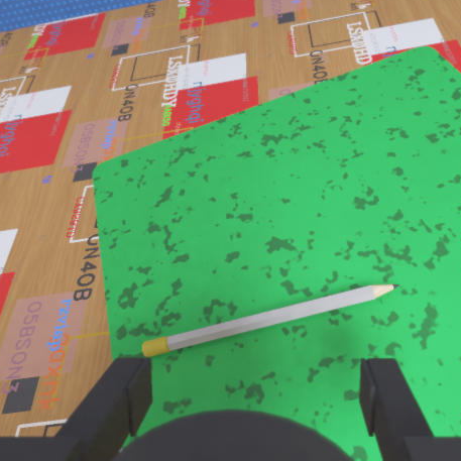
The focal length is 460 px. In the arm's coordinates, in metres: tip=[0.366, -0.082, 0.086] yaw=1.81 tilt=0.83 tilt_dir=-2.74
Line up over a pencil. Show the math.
Pencil: at (264, 319)
Where the gripper would land if lowered vertically: (283, 420)
Gap right in the image: about -0.009 m
Gap up in the image: about 0.046 m
Image right, in the arm's axes = (cos(yaw), sin(yaw)) = (cos(1.81), sin(1.81)) = (-0.237, 0.972)
Image up, in the arm's axes = (-sin(yaw), cos(yaw)) = (-0.972, -0.237)
Move = gap right * image right + gap up * image up = -0.009 * (-0.237, 0.972) + 0.046 * (-0.972, -0.237) = (-0.043, -0.020) m
Target = tip + move = (0.366, -0.082) + (-0.043, -0.020) = (0.323, -0.102) m
Length of the move = sqrt((-0.043)^2 + (-0.020)^2) = 0.047 m
Lined up already (within 0.02 m)? 0.047 >= 0.02, so no
